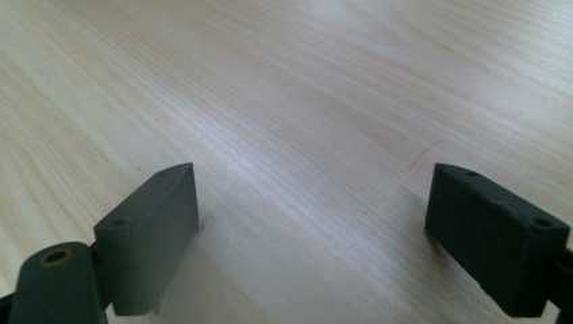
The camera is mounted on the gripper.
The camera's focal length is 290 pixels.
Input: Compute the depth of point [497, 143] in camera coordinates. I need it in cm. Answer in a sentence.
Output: From the viewpoint of this photo, point [497, 143] is 12.0cm away.
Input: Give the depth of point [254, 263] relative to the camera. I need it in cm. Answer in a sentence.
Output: In this image, the depth of point [254, 263] is roughly 9.7cm.
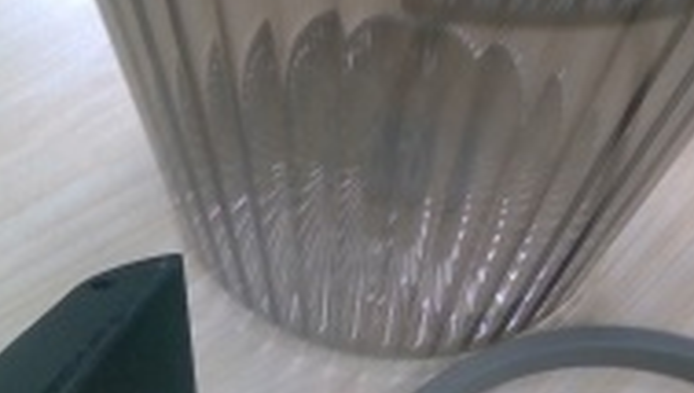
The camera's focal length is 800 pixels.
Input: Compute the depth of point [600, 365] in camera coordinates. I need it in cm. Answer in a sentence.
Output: From the viewpoint of this photo, point [600, 365] is 26.9cm away.
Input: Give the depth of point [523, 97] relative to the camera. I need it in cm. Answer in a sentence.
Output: In this image, the depth of point [523, 97] is roughly 14.6cm.
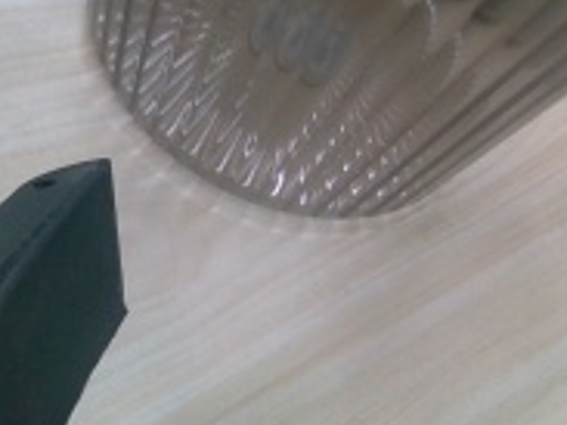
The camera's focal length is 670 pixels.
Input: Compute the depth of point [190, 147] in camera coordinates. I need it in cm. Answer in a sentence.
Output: From the viewpoint of this photo, point [190, 147] is 22.1cm away.
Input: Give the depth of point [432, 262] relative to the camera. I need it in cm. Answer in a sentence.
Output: In this image, the depth of point [432, 262] is roughly 25.8cm.
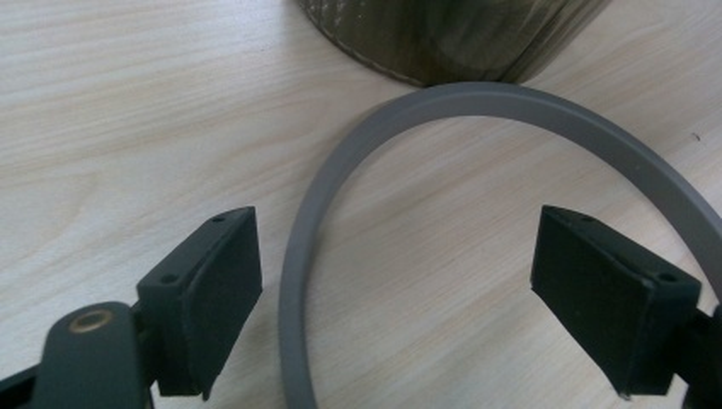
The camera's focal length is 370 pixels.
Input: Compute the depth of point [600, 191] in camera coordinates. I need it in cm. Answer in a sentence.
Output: From the viewpoint of this photo, point [600, 191] is 18.6cm away.
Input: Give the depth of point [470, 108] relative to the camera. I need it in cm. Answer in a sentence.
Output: In this image, the depth of point [470, 108] is roughly 18.2cm.
